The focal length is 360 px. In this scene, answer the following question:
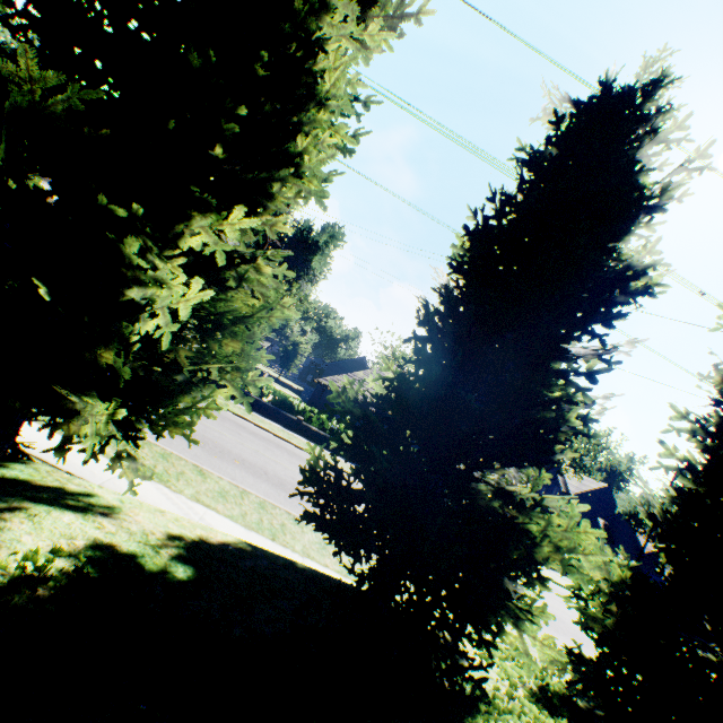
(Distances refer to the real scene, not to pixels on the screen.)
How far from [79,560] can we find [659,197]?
7.48 metres

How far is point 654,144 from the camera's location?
495cm

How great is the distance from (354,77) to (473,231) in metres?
2.88

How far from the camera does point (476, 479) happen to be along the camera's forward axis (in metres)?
4.46

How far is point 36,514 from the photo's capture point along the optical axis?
3.78 metres

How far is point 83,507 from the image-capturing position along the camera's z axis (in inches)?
168

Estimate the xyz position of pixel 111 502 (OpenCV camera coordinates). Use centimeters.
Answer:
(-324, 182, 468)

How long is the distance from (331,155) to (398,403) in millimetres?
3493

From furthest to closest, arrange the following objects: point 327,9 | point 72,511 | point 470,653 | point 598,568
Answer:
1. point 598,568
2. point 470,653
3. point 327,9
4. point 72,511

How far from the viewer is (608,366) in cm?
444

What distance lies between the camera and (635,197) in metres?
4.94

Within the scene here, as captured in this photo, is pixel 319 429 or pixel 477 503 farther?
pixel 319 429

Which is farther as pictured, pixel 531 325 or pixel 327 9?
pixel 327 9

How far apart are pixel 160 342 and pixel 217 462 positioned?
24.0ft

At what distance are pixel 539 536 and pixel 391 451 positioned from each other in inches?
83.5

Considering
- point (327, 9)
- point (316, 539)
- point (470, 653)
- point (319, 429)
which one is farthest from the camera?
point (319, 429)

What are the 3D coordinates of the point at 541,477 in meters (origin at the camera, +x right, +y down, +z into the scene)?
(2.99, 1.92, 6.00)

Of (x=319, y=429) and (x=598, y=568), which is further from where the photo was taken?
(x=319, y=429)

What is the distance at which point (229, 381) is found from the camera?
5660 millimetres

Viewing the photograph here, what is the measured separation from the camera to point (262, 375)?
1793 inches

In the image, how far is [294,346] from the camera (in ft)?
173

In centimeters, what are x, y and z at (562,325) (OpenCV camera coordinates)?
(256, -45, 461)

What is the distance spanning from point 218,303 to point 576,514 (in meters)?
4.63
